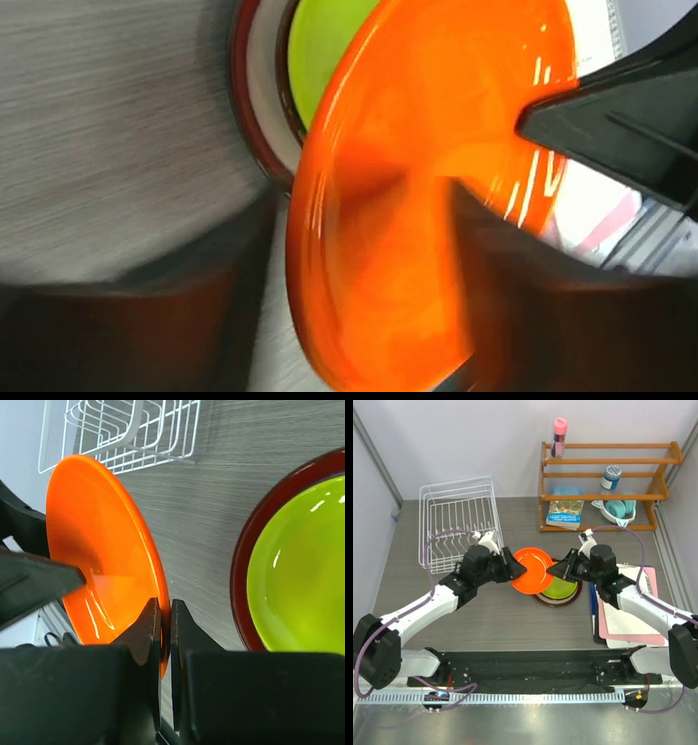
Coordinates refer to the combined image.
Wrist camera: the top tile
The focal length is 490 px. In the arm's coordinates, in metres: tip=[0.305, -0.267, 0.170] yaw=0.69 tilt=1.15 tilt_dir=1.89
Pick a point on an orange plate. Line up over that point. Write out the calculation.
Orange plate: at (416, 159)
Going straight down, the gripper lands at: (368, 183)
Gap right in the image ≈ 0.023 m
Gap up in the image ≈ 0.009 m
Image right, in the arm's axes = (cos(yaw), sin(yaw)) = (cos(0.69), sin(0.69)) = (0.771, 0.637)
Image up, in the arm's axes = (-sin(yaw), cos(yaw)) = (-0.637, 0.771)
Move = gap right * image right + gap up * image up = 0.023 * (0.771, 0.637) + 0.009 * (-0.637, 0.771) = (0.012, 0.022) m
Goal = tip + move = (0.305, -0.267) + (0.012, 0.022) = (0.317, -0.245) m
Distance to move = sqrt(0.012^2 + 0.022^2) = 0.025 m
Already lined up (within 0.02 m)? 0.025 >= 0.02, so no
